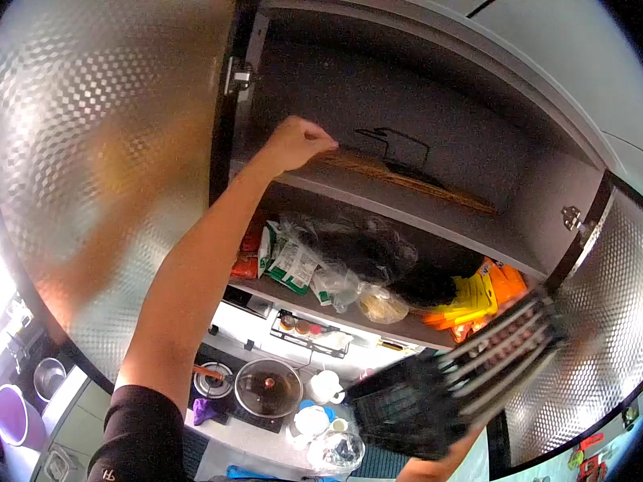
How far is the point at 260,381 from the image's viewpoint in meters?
1.126

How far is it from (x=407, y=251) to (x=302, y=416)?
80.0 cm

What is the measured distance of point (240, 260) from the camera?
57.3 cm

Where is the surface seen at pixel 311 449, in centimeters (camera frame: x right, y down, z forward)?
(-2.6, 93.9, 82.3)

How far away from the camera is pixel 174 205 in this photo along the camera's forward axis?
1.431 ft

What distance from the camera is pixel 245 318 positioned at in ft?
4.748

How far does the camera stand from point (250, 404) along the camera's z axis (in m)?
1.000

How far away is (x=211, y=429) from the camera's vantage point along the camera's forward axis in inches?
34.83

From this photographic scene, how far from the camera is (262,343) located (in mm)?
1301

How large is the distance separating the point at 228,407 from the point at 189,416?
219mm

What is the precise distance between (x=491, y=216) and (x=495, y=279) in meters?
0.167

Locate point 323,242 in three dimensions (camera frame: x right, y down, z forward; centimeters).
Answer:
(0.4, 0.3, 61.0)

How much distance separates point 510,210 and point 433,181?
28.1 cm

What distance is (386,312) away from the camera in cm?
54.1

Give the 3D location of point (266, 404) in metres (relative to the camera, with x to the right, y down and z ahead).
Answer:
(-0.260, 0.819, 1.018)

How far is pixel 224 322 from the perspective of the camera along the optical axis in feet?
4.478
